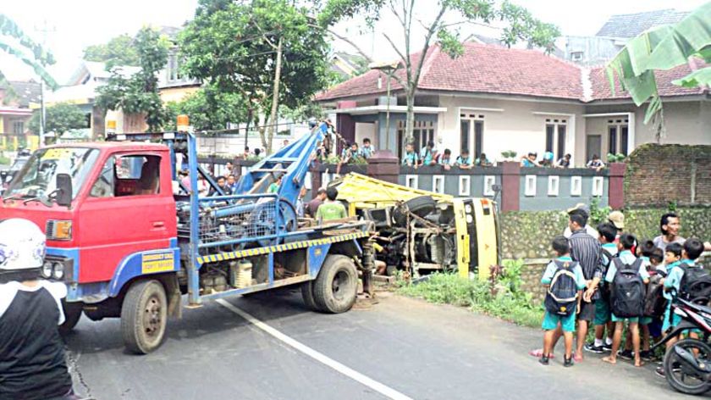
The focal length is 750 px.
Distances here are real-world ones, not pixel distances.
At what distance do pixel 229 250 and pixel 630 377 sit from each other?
5.15 m

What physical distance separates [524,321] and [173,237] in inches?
197

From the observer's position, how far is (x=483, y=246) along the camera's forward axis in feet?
46.8

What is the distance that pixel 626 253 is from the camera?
8578 mm

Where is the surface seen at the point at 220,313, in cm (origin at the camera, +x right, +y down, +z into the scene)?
(-200, 168, 1105)

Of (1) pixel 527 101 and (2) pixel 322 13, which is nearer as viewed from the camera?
(2) pixel 322 13

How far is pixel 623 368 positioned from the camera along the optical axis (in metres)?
8.44

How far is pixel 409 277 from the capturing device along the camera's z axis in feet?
44.4

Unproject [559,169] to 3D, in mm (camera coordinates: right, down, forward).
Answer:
(5845, -859, 21312)

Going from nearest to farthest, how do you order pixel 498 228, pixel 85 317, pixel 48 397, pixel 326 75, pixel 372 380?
pixel 48 397
pixel 372 380
pixel 85 317
pixel 498 228
pixel 326 75

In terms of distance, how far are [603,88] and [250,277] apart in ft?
74.1

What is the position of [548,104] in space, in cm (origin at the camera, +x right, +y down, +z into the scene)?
(738, -365, 2856)

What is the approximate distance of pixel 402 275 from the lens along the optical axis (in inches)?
534

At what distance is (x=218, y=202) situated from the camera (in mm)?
10258

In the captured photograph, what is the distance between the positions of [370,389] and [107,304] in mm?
3502

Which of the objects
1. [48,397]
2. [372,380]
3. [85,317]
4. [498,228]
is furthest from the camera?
[498,228]

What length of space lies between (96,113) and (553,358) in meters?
40.0

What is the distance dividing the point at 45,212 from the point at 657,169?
61.8 ft

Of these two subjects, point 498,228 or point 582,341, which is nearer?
point 582,341

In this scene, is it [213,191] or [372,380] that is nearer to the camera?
[372,380]

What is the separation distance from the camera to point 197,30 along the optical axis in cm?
2584

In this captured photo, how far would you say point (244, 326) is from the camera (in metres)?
10.2

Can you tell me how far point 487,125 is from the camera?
27359 mm
